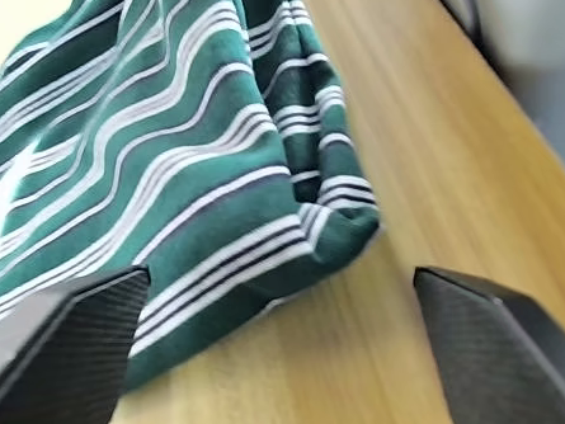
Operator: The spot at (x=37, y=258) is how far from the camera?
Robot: The distance between the lens and the spot at (x=37, y=258) is 14.4cm.
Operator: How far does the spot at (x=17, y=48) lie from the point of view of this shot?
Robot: From the lens, the spot at (x=17, y=48) is about 20.8cm away.
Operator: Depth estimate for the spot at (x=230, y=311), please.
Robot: From the lens, the spot at (x=230, y=311) is about 10.6cm away.
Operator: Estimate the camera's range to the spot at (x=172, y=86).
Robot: The estimated depth of the spot at (x=172, y=86) from the camera is 13.5cm.
